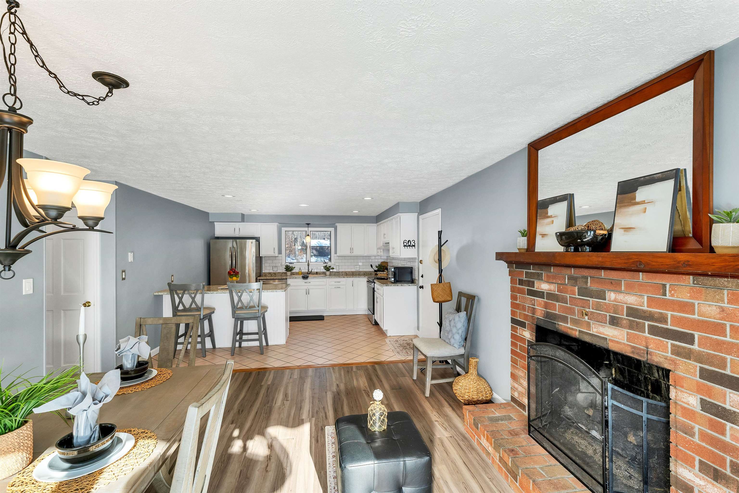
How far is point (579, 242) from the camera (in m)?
1.694
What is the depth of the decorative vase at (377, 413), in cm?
181.8
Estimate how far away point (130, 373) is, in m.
1.715
